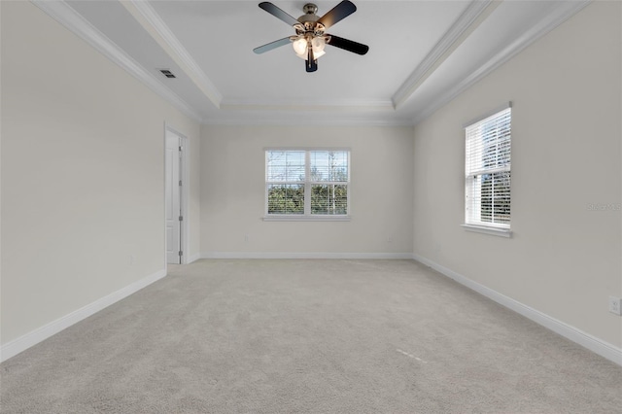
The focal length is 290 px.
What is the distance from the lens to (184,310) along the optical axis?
2.99 meters

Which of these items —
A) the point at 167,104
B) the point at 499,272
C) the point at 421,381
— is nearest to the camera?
the point at 421,381

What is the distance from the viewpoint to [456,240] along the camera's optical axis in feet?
13.7

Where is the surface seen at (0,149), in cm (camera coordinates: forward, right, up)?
(200, -212, 39)

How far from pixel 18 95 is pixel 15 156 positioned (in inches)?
17.8

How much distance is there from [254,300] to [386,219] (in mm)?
3394

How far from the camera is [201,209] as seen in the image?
228 inches

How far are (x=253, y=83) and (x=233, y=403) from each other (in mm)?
4168

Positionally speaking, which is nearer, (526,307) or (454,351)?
(454,351)

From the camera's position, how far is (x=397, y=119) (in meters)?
5.67

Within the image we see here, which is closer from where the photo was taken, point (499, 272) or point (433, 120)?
point (499, 272)

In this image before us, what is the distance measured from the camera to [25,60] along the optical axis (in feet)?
7.21

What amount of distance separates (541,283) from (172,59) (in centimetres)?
441

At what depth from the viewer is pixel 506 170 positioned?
317 cm

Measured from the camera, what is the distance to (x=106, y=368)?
1.91 meters

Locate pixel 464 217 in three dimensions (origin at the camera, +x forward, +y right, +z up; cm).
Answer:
(401, 209, -14)

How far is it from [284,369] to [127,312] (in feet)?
6.40

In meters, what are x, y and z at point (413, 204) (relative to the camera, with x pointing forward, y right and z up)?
(5.80, 2.02, 0.05)

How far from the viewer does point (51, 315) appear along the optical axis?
2.39 metres

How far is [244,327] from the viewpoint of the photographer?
2.58 meters

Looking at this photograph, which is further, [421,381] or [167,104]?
[167,104]

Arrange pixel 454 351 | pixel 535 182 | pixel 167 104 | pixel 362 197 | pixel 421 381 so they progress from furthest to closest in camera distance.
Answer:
pixel 362 197 > pixel 167 104 > pixel 535 182 > pixel 454 351 > pixel 421 381

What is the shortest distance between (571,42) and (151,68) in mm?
4230
